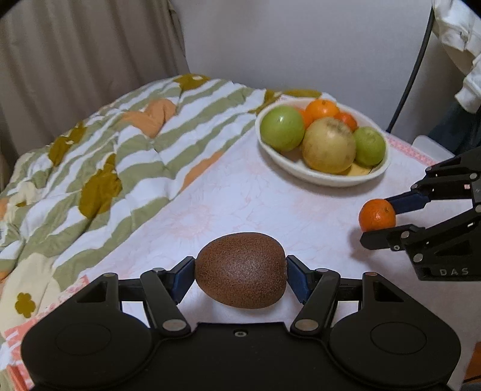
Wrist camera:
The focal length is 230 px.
<question>The brown kiwi is fixed in place. Closer to the camera or farther from it: which way does the cream round ceramic bowl near (x=294, y=166) have to go to reach it?
A) closer B) farther</question>
<answer>A)</answer>
<question>Does the width of the brown kiwi exceed 1.6 inches?
A) No B) Yes</question>
<answer>B)</answer>
<question>which way does the cream round ceramic bowl near (x=294, y=166) move in the image to get to the brown kiwi, up or down?
A) down B) up</question>
<answer>A)</answer>
